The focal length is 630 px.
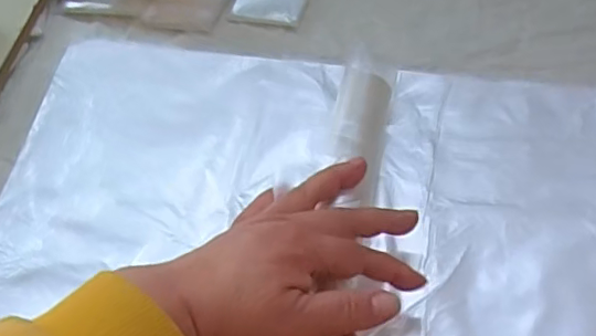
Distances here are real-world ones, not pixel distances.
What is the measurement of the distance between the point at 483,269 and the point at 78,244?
0.273 m

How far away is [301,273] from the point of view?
33.8 centimetres

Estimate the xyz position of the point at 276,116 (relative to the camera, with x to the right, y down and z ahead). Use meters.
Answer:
(-0.017, -0.039, 0.486)

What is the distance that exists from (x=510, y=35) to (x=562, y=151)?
12.6 cm

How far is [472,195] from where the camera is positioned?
448mm

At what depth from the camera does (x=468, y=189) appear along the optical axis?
0.451 metres

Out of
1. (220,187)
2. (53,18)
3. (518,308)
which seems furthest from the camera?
(53,18)

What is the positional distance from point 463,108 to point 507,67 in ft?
0.210

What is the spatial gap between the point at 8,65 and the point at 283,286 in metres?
0.333

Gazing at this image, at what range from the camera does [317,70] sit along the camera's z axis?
51.4 cm

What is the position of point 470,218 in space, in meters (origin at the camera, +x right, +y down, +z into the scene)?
(0.117, 0.034, 0.438)

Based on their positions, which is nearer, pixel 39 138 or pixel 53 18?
pixel 39 138

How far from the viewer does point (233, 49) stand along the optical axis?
0.535 m

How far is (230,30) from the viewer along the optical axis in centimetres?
55.1

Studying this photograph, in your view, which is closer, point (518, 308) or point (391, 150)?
point (518, 308)

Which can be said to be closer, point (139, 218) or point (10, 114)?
point (139, 218)

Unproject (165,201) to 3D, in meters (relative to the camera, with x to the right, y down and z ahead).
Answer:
(-0.095, 0.024, 0.448)

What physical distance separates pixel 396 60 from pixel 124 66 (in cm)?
22.4

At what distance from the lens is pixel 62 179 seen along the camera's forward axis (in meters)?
0.460

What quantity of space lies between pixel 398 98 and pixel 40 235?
0.284 meters

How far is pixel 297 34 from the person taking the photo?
0.543 meters

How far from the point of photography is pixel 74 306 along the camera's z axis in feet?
0.997

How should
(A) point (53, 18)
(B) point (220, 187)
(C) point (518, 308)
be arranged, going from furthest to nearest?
(A) point (53, 18)
(B) point (220, 187)
(C) point (518, 308)
